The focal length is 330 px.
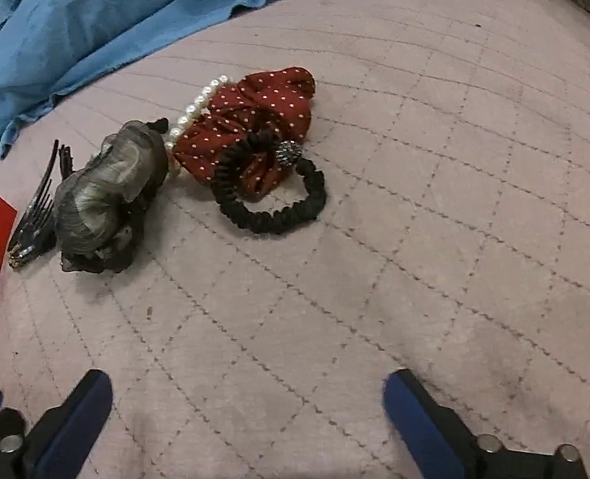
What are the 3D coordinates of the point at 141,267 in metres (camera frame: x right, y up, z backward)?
(-0.089, -0.015, -0.177)

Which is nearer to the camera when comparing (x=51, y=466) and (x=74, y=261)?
(x=51, y=466)

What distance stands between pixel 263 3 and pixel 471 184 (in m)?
0.361

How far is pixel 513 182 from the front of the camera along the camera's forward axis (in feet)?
0.447

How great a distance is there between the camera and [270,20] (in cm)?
31.1

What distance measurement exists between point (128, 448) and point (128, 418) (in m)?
0.016

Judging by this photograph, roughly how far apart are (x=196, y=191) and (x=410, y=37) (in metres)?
0.209

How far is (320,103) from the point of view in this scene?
8.10 inches

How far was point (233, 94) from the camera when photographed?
0.610 feet

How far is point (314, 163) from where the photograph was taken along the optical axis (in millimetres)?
178

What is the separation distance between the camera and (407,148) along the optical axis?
0.166 metres

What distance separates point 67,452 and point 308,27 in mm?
346

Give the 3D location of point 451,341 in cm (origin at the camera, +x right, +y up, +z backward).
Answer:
(6.0, -3.6, -11.1)

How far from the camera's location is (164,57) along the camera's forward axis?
1.133 feet

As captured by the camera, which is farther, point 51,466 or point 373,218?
point 373,218

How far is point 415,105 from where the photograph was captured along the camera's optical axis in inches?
7.11

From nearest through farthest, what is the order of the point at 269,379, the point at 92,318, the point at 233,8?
the point at 269,379 < the point at 92,318 < the point at 233,8

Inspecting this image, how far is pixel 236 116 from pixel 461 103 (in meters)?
0.135

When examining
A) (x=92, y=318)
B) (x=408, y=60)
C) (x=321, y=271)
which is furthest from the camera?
(x=408, y=60)

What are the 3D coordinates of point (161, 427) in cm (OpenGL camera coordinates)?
(-5.8, -8.3, -12.1)

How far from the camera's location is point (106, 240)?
153 millimetres

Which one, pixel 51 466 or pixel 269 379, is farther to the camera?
pixel 269 379
